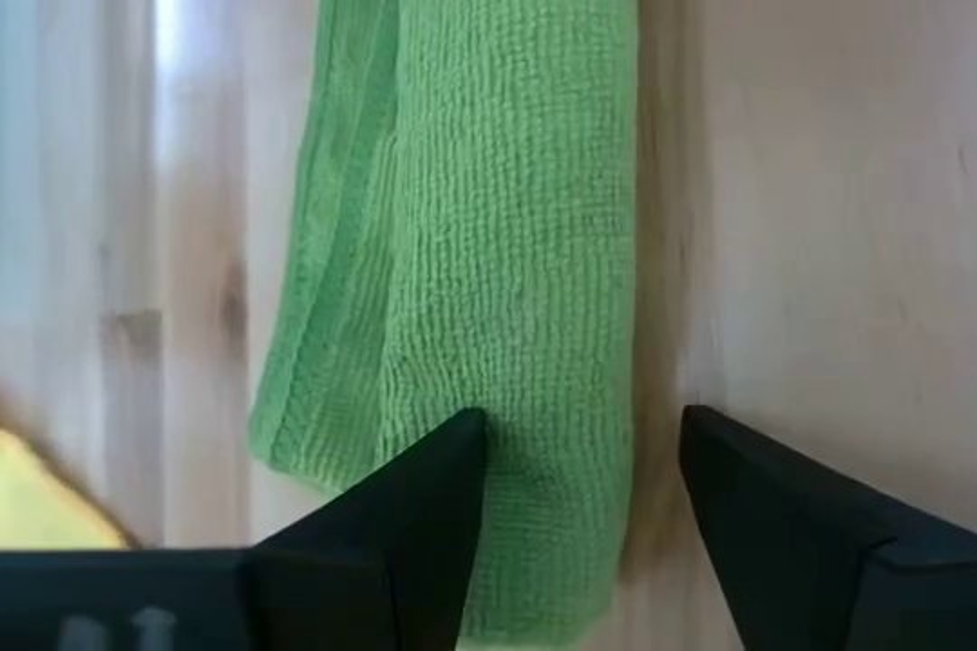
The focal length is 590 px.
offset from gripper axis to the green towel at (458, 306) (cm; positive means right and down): -2.2, -2.3
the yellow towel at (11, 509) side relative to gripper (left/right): left
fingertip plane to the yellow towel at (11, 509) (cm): 8.9
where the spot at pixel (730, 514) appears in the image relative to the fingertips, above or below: below
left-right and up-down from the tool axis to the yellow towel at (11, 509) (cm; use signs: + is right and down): -20.8, 8.5
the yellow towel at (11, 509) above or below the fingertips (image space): below
